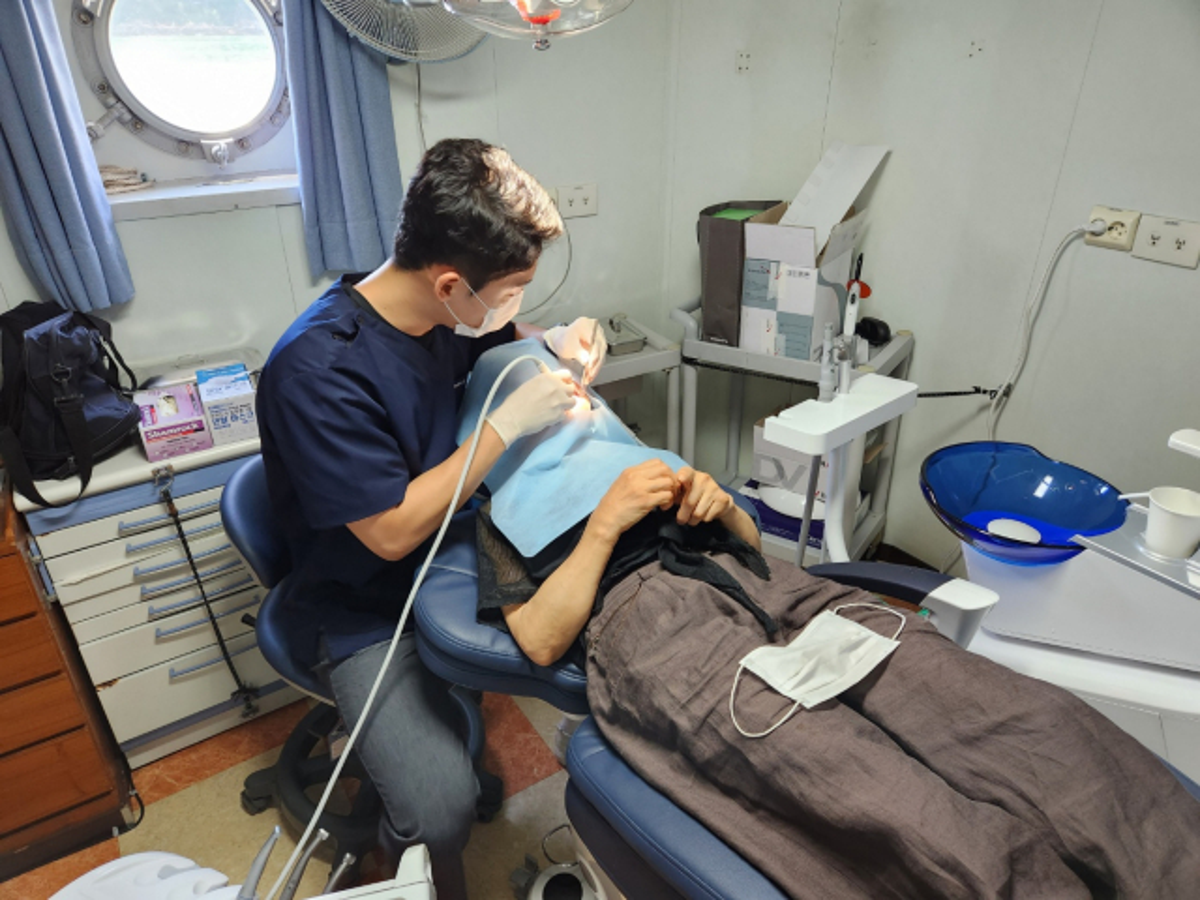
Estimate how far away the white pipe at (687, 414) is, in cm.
234.4
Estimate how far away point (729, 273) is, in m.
2.047
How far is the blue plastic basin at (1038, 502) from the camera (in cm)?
127.5
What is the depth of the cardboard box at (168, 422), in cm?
161.7
